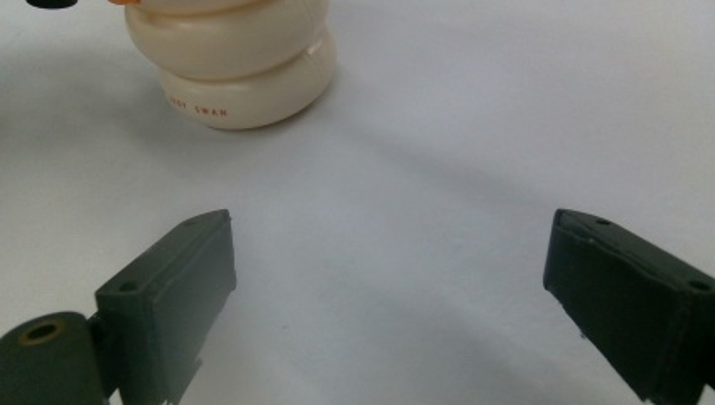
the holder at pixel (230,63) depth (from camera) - 6.5 inches
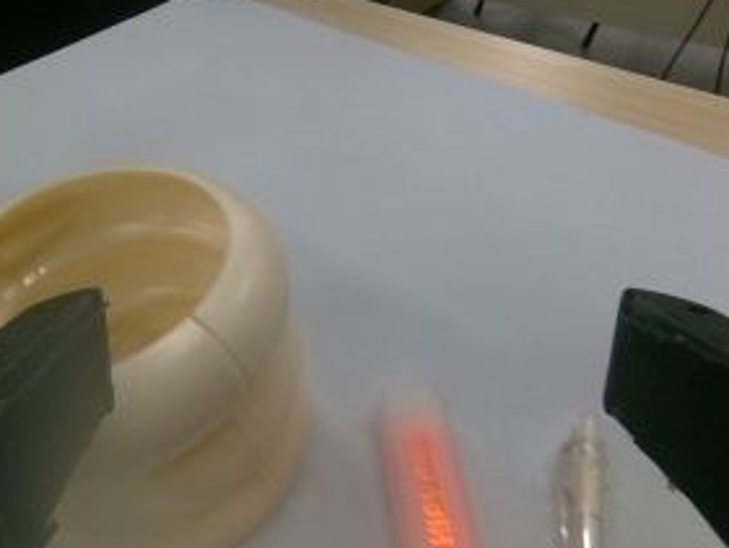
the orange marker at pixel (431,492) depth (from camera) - 7.2 inches
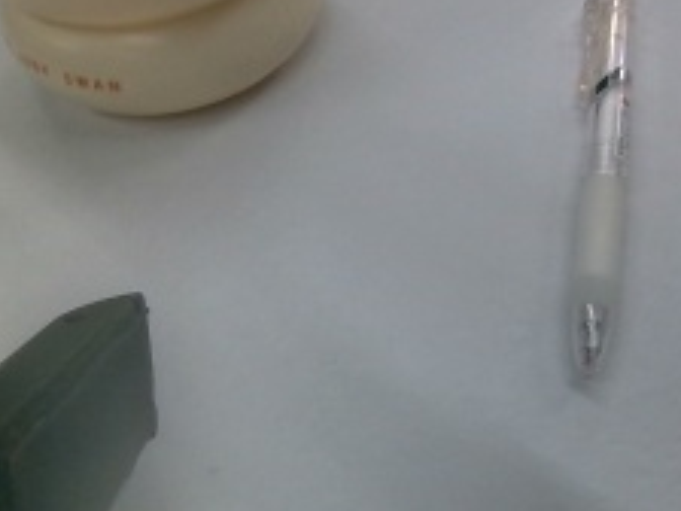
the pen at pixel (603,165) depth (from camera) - 6.7 inches
